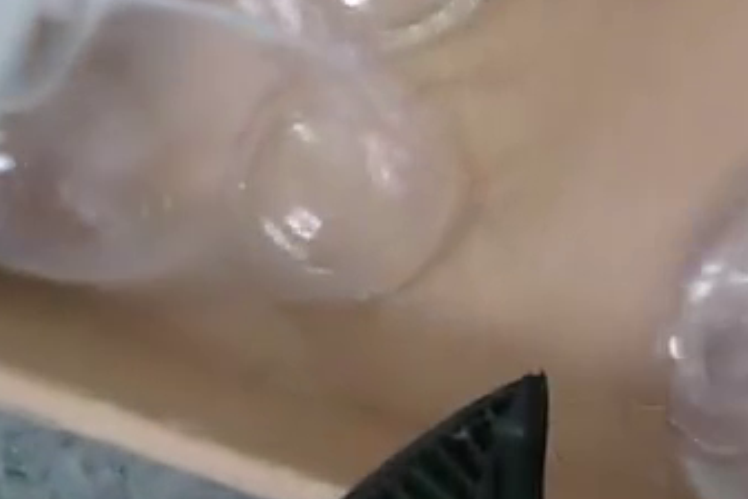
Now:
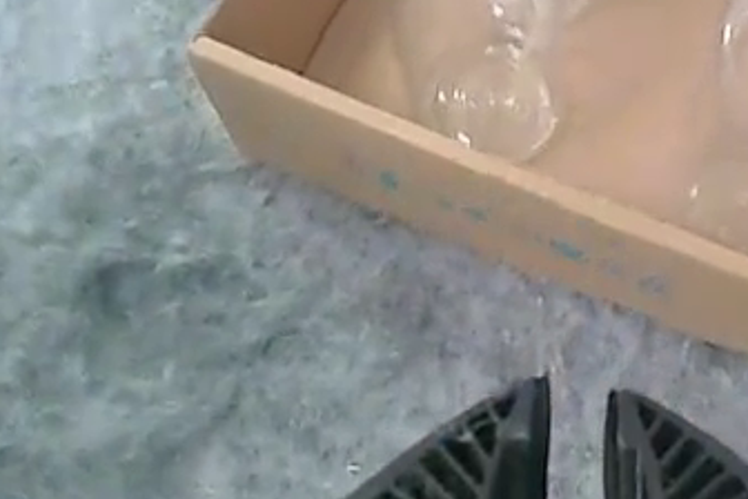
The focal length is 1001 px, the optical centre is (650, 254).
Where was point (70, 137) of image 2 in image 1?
out of view
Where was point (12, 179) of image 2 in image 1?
out of view
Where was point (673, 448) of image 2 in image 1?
on the gripper
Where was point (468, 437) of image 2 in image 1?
on the gripper
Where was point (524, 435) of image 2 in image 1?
on the gripper
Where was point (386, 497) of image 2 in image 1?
on the gripper
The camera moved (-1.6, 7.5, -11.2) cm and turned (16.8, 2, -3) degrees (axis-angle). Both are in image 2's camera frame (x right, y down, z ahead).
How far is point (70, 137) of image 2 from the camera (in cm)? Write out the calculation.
Same point in image 1: out of view, so can't triangulate
Depth by eye: about 30.9 cm
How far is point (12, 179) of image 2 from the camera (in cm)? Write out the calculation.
Same point in image 1: out of view, so can't triangulate
Depth by eye: about 30.1 cm
